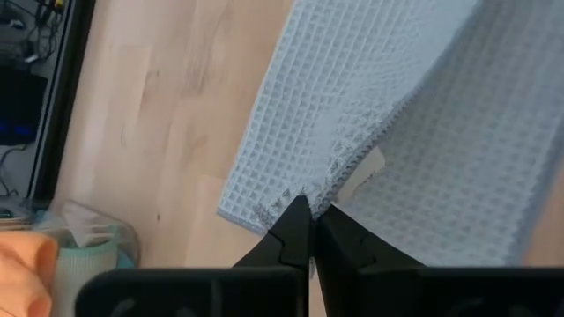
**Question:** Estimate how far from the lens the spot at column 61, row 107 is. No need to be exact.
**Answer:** around 32 centimeters

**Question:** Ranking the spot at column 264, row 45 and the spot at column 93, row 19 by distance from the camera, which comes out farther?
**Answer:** the spot at column 93, row 19

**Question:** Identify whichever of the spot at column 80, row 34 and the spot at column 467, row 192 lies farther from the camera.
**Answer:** the spot at column 80, row 34

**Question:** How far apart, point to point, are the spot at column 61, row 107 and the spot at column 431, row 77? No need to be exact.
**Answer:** around 37 centimeters

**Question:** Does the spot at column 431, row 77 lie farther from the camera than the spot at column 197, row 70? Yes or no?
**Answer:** no

